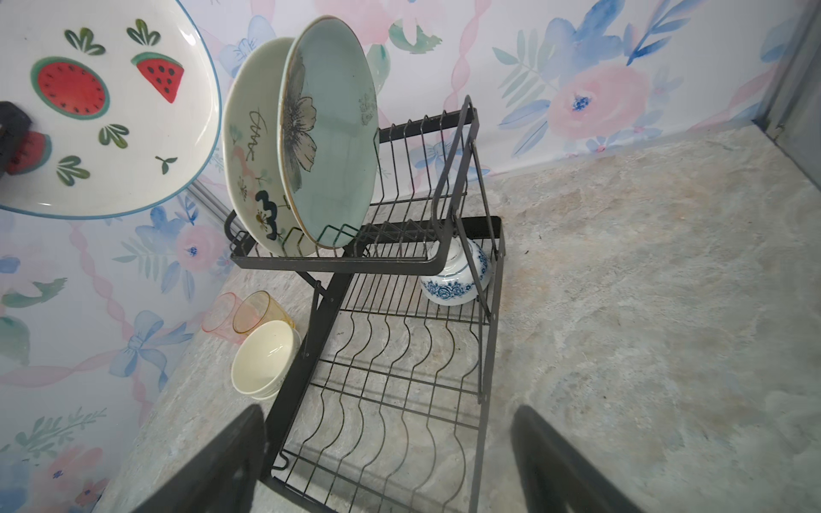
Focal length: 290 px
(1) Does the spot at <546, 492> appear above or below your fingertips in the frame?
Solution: below
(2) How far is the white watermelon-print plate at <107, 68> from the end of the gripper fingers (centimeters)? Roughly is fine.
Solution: 28 cm
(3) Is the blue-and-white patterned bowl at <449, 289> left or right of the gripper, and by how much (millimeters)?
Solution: right: 94 mm
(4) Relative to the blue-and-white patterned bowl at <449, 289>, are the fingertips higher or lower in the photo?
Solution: lower
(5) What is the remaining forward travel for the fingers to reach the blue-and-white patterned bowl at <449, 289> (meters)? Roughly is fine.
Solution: 0.30 m
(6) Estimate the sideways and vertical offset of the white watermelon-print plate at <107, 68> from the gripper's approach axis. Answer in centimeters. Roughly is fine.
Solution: left: 19 cm / up: 11 cm
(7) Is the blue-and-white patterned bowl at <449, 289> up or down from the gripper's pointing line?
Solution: down
